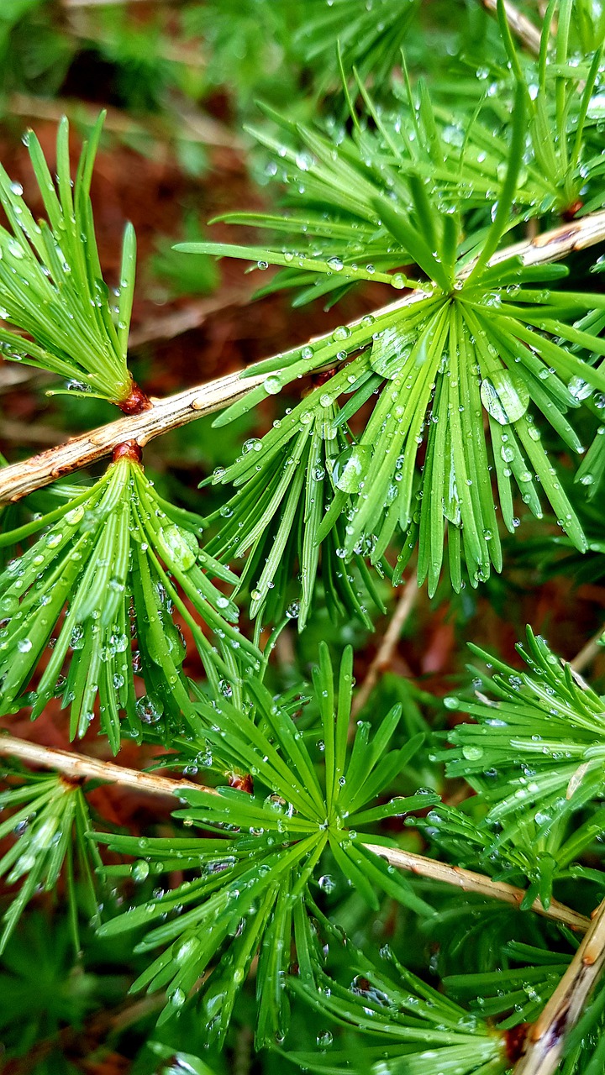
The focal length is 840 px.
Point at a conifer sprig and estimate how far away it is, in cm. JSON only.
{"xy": [269, 852], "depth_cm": 10.9}
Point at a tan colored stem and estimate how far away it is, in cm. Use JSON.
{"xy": [478, 885], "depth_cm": 11.9}
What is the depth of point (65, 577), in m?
0.105
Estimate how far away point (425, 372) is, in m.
0.101
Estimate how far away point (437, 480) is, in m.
0.101
